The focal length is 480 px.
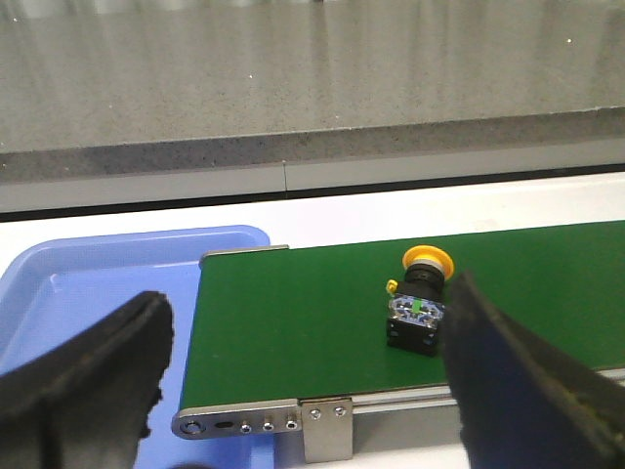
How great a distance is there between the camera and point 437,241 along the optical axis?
0.43 meters

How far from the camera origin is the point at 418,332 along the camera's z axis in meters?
0.33

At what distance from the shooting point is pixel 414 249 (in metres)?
0.38

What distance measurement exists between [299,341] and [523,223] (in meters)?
0.34

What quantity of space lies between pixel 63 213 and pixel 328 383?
456 mm

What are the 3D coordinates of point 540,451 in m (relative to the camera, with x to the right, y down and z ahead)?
(0.036, 0.037, 0.076)

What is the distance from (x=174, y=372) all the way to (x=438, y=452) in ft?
0.73

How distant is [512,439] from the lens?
0.273 feet

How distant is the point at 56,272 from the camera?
0.52 m

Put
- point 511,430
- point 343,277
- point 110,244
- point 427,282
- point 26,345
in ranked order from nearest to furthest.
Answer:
point 511,430
point 427,282
point 343,277
point 26,345
point 110,244

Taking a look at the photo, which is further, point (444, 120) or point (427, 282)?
point (444, 120)

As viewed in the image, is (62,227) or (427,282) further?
(62,227)

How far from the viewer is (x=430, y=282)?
1.170 ft

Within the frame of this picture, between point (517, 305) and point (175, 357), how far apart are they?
0.29 m

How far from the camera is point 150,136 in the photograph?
0.57 meters

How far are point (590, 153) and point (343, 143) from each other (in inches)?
12.44

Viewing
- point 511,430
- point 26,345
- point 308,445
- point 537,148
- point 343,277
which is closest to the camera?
point 511,430

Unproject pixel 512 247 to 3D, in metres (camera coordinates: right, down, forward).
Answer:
(0.172, 0.030, 0.417)

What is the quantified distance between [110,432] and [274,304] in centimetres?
29.3

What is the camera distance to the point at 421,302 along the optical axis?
1.111 feet

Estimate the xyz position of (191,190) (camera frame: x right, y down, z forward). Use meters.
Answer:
(-0.154, -0.029, 0.608)

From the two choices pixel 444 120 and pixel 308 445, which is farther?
pixel 444 120

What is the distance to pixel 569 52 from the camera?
75.3 cm
